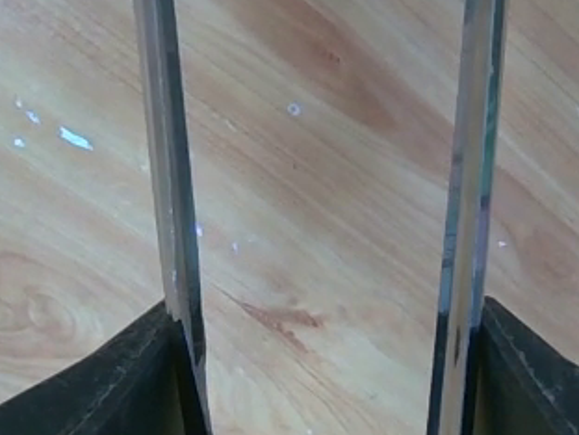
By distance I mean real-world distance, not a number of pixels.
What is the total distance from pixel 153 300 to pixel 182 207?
0.030 m

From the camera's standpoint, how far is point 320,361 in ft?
0.749

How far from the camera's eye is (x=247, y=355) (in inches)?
8.89

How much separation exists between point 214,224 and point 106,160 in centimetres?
3.1

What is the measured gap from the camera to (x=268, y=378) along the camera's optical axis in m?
0.229

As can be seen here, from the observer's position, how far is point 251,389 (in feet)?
0.756

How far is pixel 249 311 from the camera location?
220 mm

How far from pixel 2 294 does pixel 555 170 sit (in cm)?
15.0

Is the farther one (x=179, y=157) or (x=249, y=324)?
(x=249, y=324)

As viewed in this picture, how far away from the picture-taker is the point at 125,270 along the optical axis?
0.212 m

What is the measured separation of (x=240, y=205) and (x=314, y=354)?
1.98 inches

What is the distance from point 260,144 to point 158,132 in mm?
25

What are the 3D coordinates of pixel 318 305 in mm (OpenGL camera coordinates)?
(8, -24, -221)

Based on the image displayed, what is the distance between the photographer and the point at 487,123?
19.9cm

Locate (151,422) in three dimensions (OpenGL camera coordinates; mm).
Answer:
(-19, -28, -110)

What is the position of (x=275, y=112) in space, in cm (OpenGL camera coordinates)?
(-0.3, 2.6, -19.8)

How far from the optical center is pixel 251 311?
8.66 inches

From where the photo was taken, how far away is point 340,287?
219mm

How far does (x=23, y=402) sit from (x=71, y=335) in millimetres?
127
